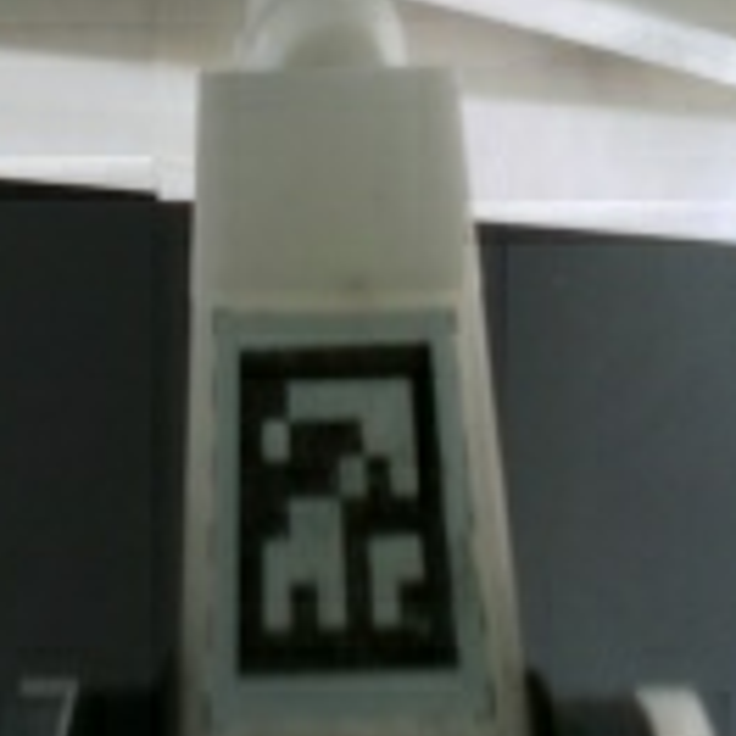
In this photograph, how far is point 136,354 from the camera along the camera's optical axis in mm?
267

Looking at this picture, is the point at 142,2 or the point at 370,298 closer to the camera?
the point at 370,298

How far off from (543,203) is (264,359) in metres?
0.148

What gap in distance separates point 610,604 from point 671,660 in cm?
3.4

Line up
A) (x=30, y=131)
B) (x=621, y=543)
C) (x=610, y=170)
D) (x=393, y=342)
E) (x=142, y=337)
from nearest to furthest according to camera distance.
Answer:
(x=393, y=342) < (x=30, y=131) < (x=610, y=170) < (x=142, y=337) < (x=621, y=543)

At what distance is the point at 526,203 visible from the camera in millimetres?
218

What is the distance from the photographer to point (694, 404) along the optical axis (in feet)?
0.967

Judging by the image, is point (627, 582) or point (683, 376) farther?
point (627, 582)

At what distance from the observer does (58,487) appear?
287 mm

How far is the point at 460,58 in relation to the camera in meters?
0.205

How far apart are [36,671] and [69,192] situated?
12.9 cm

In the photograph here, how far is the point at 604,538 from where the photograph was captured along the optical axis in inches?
12.51

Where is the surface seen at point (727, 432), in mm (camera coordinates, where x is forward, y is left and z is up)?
(301, -117, -11)

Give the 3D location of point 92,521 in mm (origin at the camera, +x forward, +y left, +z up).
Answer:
(294, 94, -29)

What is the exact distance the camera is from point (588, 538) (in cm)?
31.7

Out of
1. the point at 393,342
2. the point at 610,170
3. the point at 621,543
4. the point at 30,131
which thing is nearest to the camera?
the point at 393,342

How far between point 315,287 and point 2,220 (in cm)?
18.7

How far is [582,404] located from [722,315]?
0.143 ft

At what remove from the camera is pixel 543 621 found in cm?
33.3

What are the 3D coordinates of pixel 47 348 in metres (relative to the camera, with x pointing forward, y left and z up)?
(0.263, 0.098, 0.003)

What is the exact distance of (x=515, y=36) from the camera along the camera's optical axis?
0.207 metres

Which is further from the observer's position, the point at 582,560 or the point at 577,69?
the point at 582,560

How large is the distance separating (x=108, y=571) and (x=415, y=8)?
169mm
